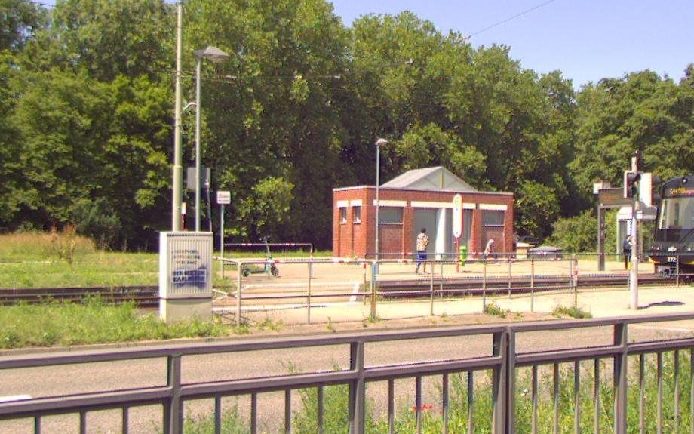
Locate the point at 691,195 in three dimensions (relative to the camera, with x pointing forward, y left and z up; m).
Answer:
(25.46, -11.85, 0.69)

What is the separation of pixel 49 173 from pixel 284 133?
1906 centimetres

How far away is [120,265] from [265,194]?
30.0 m

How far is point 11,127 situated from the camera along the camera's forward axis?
49127 millimetres

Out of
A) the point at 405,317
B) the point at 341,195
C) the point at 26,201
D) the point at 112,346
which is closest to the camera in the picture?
the point at 112,346

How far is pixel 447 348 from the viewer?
10.2 meters

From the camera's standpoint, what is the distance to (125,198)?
5187cm

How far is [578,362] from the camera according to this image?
8.55 meters

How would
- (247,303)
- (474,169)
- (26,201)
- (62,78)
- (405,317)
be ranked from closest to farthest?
(405,317), (247,303), (26,201), (62,78), (474,169)

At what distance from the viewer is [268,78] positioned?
5941 centimetres

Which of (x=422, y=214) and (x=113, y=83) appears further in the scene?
(x=113, y=83)

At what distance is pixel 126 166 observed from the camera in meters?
52.3

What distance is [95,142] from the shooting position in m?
59.0

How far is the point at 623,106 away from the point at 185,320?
59.6 meters

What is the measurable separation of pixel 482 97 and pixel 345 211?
41270 mm

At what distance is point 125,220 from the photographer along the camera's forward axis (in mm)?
51119

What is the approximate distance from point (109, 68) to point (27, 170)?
1681 centimetres

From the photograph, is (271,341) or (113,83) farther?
(113,83)

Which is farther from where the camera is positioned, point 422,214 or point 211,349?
point 422,214

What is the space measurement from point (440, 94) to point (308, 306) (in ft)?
192

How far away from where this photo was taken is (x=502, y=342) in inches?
417

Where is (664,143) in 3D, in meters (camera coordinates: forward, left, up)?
(59.35, -25.45, 5.64)

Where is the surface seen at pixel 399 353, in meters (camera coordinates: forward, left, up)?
(9.41, -0.66, -1.67)
